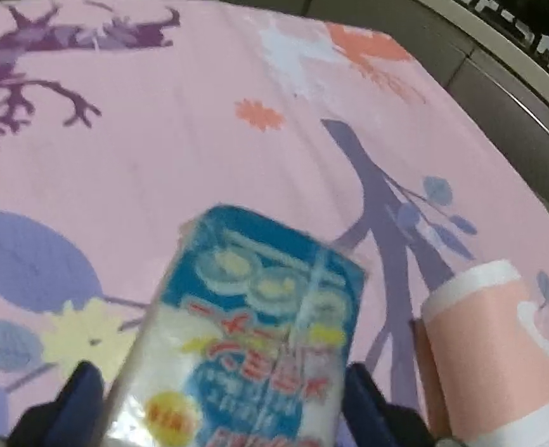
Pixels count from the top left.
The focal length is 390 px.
Query: Give the depth of the point at (115, 338) relative to the camera. Answer in millimeters. Format: JSON
Result: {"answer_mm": 119}
Query: Give an estimate of the distance between the point at (283, 134) and the point at (115, 338). Answer in millimeters. Format: JSON
Result: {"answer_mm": 157}
Query: closer to camera: the point at (486, 118) or the point at (283, 134)? Format: JSON
Result: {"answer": "point at (283, 134)"}
Query: Which one is farther, camera-wise: the point at (268, 420) or the point at (202, 113)? Format: JSON
Result: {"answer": "point at (202, 113)"}
Query: Using depth, how far is the point at (486, 118) from the point at (2, 152), in millimeters? Format: JSON
Result: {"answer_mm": 722}
Query: Find the depth of the point at (2, 152). Answer in millimeters. Format: JSON
Result: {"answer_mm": 147}
Query: What's the range from the camera to the point at (243, 350), in millimeters? Format: JSON
Result: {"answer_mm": 100}
